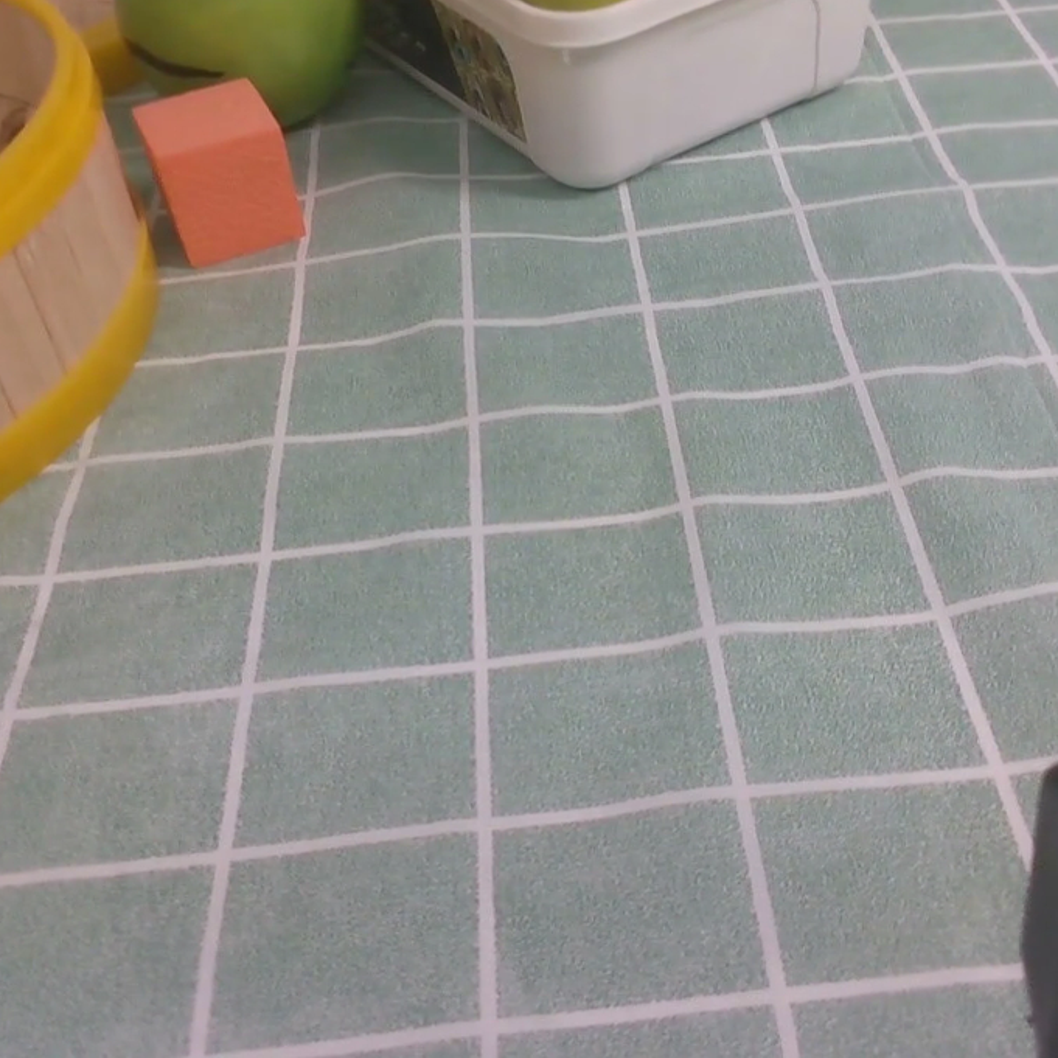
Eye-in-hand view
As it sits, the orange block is four centimetres tall.
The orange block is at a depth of thirty-nine centimetres.
